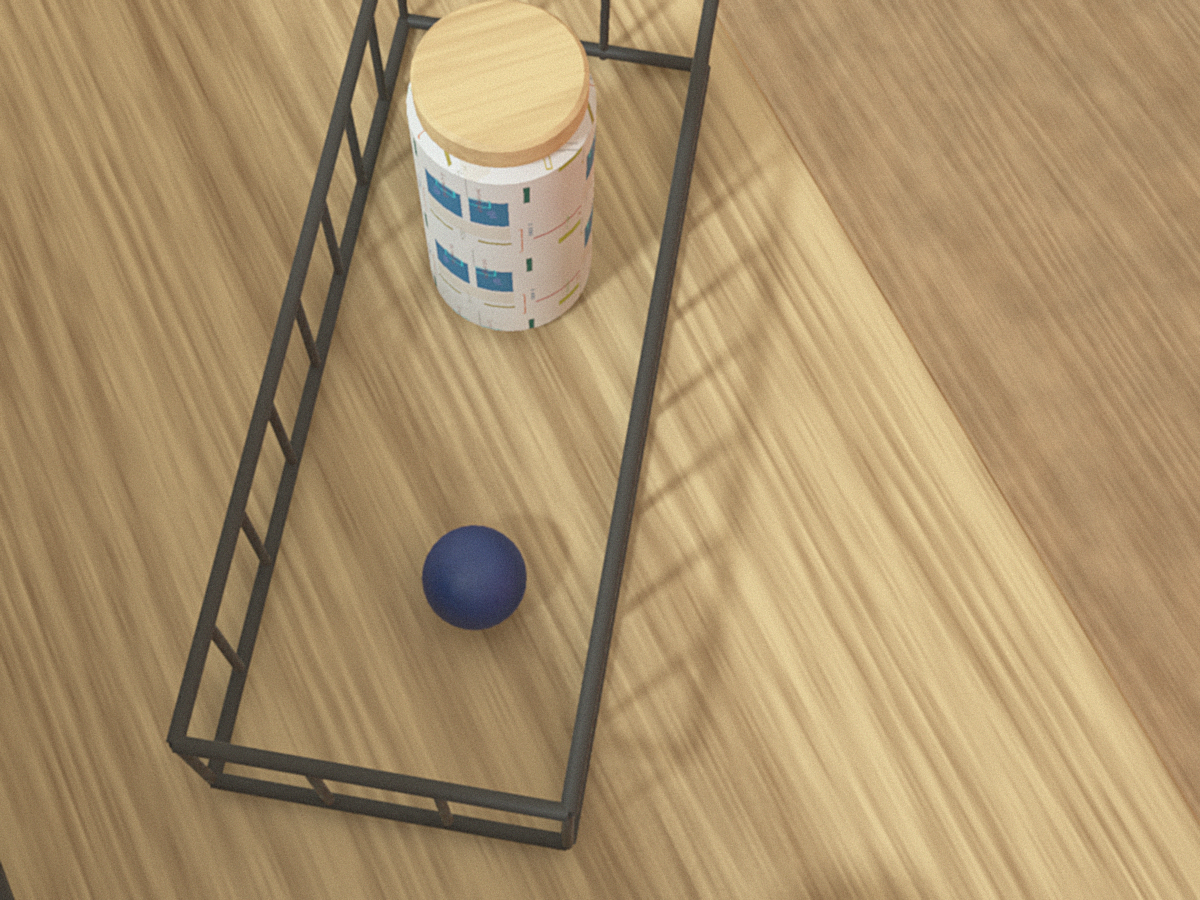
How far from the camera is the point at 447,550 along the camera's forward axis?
0.686 metres

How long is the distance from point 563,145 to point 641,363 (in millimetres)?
91

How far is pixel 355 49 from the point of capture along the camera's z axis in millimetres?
723

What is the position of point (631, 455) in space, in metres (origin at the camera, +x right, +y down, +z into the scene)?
(0.012, 0.002, 0.659)

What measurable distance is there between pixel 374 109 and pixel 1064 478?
102.3 centimetres

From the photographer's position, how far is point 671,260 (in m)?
0.691

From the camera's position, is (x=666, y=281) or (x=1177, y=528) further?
(x=1177, y=528)

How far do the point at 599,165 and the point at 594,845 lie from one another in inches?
12.20

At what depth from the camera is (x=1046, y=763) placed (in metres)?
0.700

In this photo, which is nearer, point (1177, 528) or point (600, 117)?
point (600, 117)

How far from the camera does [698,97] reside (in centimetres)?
71.8

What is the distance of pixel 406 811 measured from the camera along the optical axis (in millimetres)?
680

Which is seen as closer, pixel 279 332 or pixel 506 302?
pixel 279 332

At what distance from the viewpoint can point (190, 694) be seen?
0.623 m

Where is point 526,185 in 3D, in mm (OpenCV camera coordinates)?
(-27, -99, 642)

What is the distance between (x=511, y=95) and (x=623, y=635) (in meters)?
0.228

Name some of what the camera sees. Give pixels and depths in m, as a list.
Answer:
- ball (474, 577): 0.679 m

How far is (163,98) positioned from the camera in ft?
2.638
